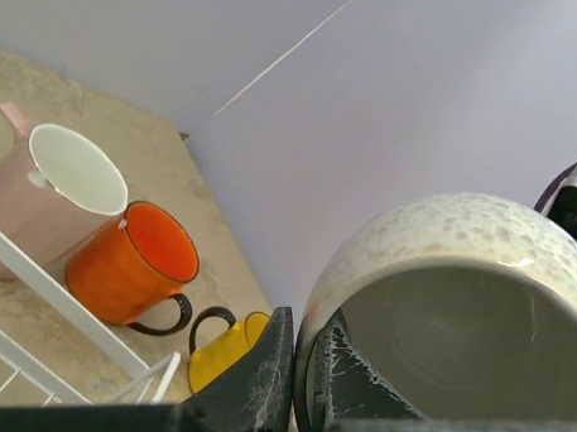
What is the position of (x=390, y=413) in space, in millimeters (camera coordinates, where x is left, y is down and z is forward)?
(-7, 13, 32)

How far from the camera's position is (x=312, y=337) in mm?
116

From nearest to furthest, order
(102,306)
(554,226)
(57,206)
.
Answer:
1. (554,226)
2. (57,206)
3. (102,306)

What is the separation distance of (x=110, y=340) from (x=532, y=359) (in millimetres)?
250

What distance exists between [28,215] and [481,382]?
0.323m

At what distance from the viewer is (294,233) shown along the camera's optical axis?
79.9cm

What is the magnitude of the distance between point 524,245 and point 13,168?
1.137 ft

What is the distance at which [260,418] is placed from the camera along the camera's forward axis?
0.228 feet

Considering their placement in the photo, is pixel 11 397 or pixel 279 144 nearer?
pixel 11 397

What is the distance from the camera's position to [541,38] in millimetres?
670

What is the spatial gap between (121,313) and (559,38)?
2.165 ft

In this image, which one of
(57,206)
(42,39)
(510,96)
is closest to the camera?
(57,206)

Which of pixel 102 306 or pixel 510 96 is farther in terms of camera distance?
pixel 510 96

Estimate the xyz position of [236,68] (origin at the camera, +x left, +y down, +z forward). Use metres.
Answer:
(0.084, -0.244, 0.840)

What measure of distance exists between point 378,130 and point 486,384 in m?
0.643

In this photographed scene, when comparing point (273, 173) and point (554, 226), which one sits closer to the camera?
point (554, 226)

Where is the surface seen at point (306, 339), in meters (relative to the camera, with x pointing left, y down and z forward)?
(-0.004, 0.029, 0.117)

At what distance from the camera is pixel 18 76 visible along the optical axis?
23.49 inches

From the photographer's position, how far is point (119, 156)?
0.667 m

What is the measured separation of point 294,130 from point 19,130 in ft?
1.657

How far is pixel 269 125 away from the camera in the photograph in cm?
85.4

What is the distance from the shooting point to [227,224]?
857 millimetres

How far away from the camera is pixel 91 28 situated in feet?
2.117
